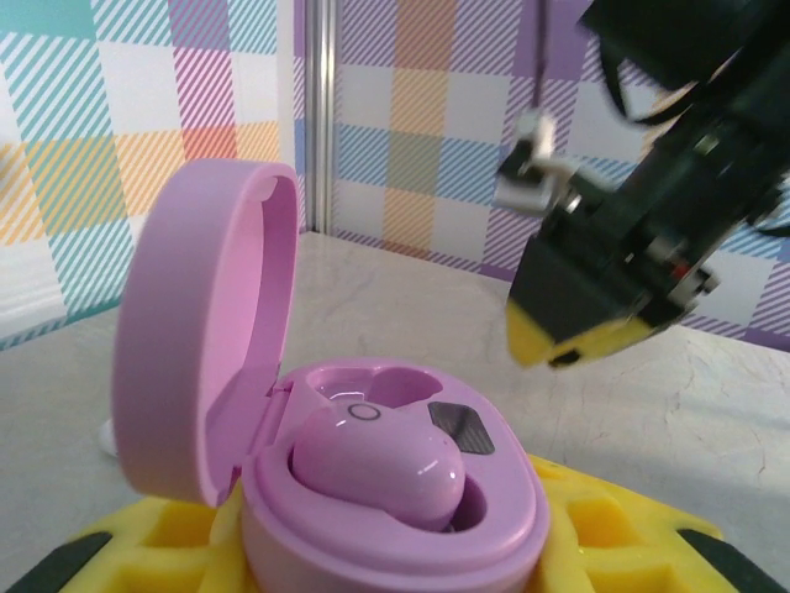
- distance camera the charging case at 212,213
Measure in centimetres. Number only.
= 5.0
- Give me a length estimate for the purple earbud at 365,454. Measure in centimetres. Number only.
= 2.2
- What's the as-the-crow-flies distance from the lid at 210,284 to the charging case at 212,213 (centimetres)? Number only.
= 0.8
